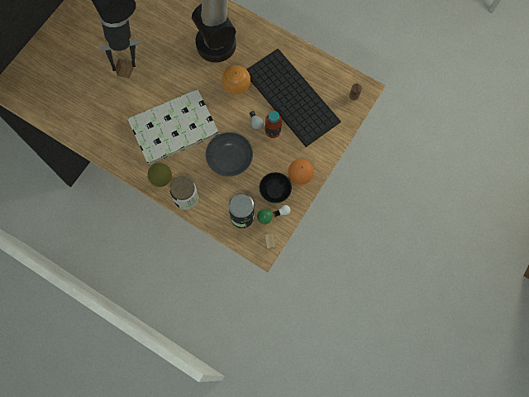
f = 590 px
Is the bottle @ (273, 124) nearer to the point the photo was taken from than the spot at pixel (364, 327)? Yep
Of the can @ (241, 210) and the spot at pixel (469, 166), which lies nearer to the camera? The can @ (241, 210)
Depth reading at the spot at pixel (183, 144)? 1.69 m
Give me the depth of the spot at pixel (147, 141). 1.69 m
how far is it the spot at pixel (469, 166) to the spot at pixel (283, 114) 1.25 m
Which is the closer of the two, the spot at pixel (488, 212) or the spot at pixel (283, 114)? The spot at pixel (283, 114)
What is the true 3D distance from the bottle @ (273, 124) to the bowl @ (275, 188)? 0.18 m
